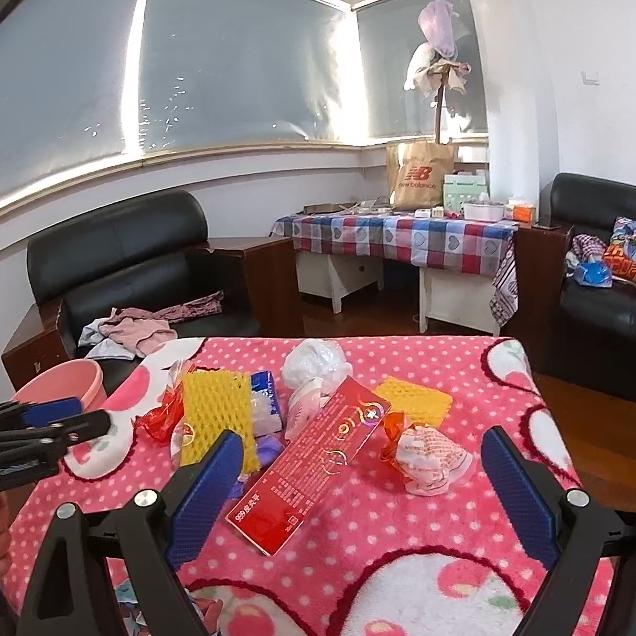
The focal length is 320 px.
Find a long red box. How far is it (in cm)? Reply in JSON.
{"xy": [271, 510], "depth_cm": 18.0}
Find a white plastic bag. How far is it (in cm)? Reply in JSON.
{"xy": [321, 358], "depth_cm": 30.9}
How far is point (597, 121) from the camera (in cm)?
101.7
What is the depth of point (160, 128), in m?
1.01
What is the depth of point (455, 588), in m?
0.15
